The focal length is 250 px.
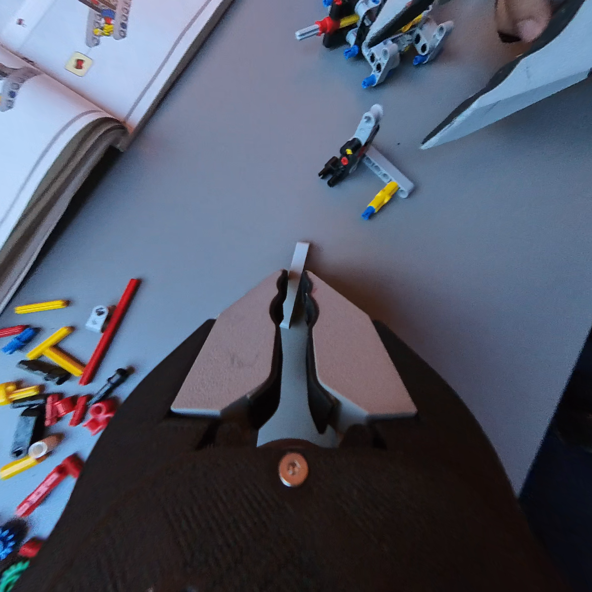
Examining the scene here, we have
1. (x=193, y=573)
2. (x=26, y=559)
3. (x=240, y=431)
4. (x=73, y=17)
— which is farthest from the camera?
(x=73, y=17)

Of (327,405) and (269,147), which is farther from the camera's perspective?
(269,147)

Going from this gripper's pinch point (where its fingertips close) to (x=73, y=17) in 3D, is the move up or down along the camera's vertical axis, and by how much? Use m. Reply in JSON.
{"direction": "up", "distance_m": 0.163}

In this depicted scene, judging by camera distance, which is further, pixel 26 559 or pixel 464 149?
pixel 464 149

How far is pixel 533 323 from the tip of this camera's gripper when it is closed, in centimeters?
17.1

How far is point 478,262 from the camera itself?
6.87 inches

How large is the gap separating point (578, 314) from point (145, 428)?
0.875 ft

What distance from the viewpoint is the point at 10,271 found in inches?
5.36

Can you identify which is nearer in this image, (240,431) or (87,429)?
(240,431)

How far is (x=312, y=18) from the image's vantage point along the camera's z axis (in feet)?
0.599

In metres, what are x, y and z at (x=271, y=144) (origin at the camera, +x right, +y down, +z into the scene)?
(-0.017, -0.103, 0.169)

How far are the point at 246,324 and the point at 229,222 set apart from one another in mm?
91

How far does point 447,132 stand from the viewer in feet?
0.413

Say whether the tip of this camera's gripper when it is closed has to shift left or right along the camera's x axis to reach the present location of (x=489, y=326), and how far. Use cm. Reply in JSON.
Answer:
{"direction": "right", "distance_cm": 13.3}

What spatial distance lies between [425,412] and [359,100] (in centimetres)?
20.7

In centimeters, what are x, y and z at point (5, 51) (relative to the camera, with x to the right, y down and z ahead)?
(-16.4, -13.8, 14.0)

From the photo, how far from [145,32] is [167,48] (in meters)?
0.018

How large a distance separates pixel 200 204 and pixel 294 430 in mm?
152

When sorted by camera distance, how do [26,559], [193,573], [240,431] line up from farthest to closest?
1. [26,559]
2. [240,431]
3. [193,573]

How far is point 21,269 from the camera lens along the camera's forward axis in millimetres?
138

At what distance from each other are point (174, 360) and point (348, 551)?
64mm

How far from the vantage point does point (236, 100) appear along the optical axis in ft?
0.556

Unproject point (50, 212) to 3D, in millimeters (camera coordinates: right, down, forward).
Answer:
(-137, -46, 139)

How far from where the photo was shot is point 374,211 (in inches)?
6.53

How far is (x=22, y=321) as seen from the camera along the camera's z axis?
14.0cm

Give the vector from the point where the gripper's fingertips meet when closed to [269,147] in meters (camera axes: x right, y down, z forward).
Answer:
(-0.018, -0.086, 0.016)

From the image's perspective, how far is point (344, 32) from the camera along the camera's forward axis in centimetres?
17.5
